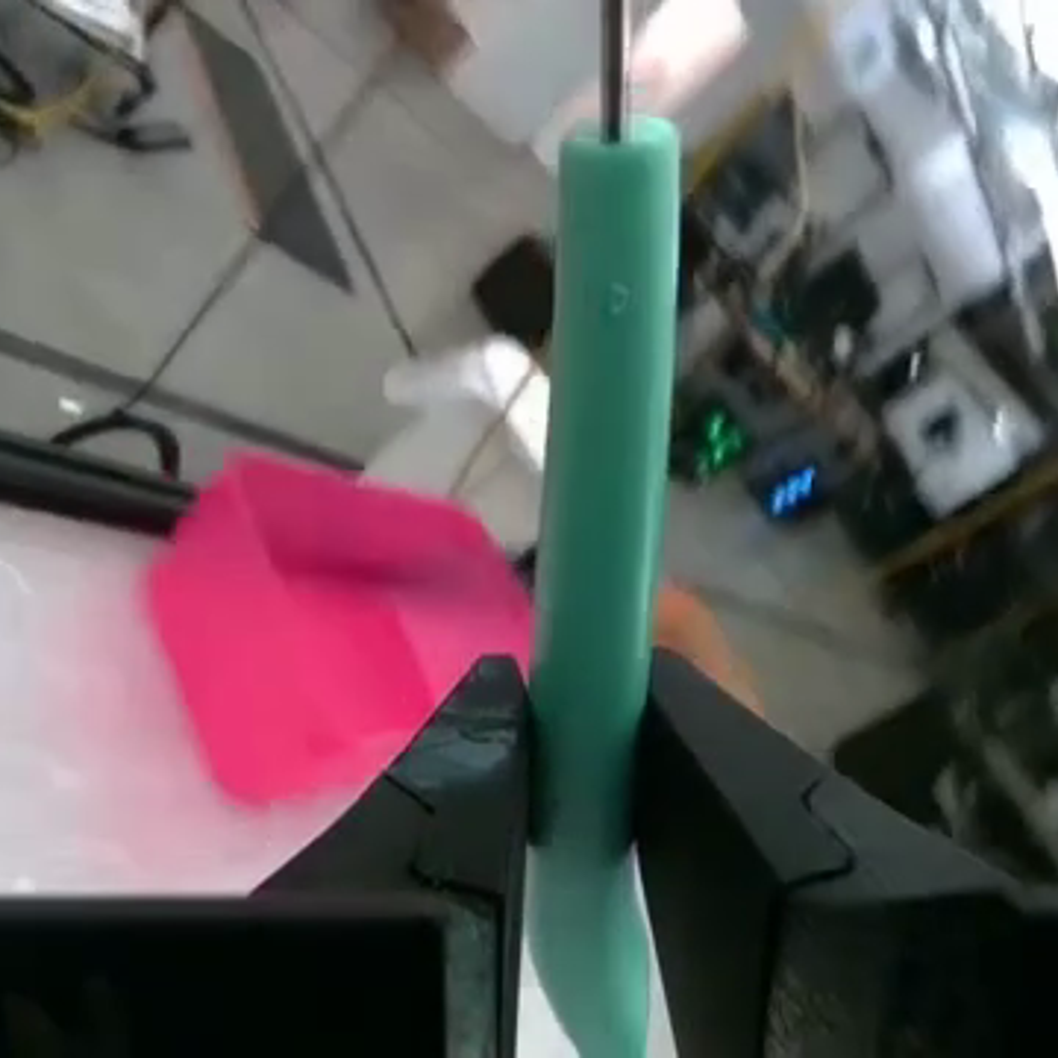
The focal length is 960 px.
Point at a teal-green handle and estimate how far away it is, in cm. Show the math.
Position in the image: (618, 230)
Endpoints: (539, 584), (654, 589)
Span in the image = √((654 - 539)² + (589 - 584)²) = 115 px
Actual span ≈ 1.1 cm
Distance = focal length × actual span / span in the image = 960 × 1.1 / 115 = 9.2 cm
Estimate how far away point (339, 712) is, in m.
0.428
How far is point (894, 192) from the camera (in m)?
4.643
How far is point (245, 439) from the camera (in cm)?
219.8
